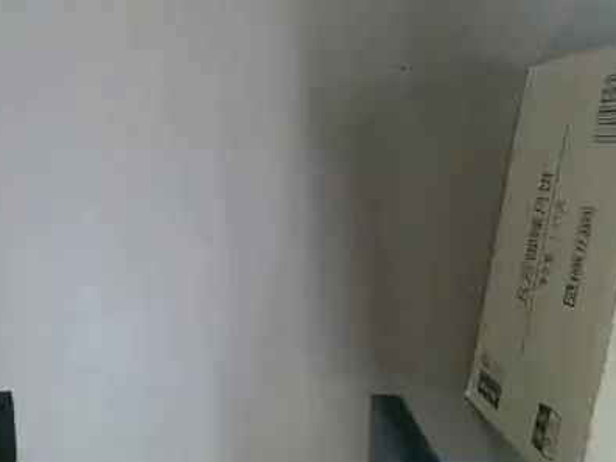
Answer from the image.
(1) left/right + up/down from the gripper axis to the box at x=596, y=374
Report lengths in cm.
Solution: 25.9 cm to the right, 9.7 cm down.
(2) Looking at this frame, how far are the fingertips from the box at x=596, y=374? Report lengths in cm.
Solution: 37.4 cm.
